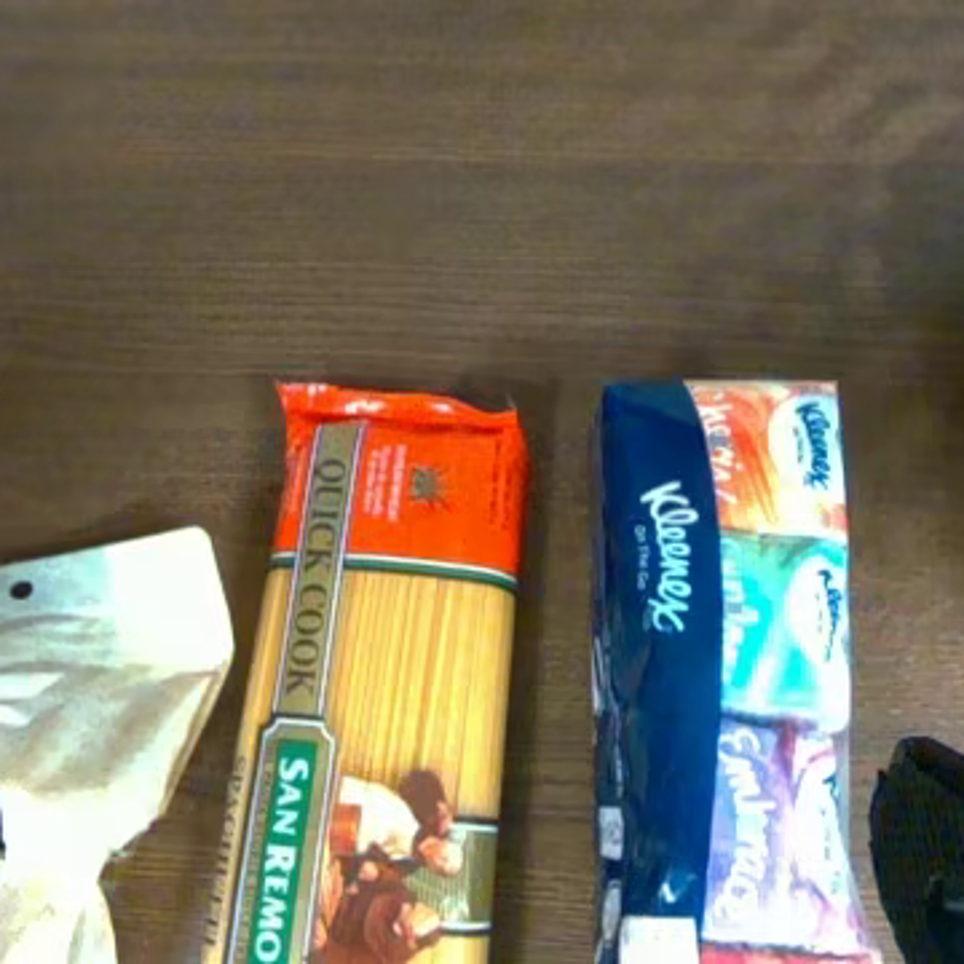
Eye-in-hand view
Query: After rotating the image 180 degrees, does the plain white pouch appear to the left of the pasta packet at pixel column 370, row 740?
Result: no
Query: If you stood in front of the camera looking at it, would the plain white pouch be on your left?
Result: no
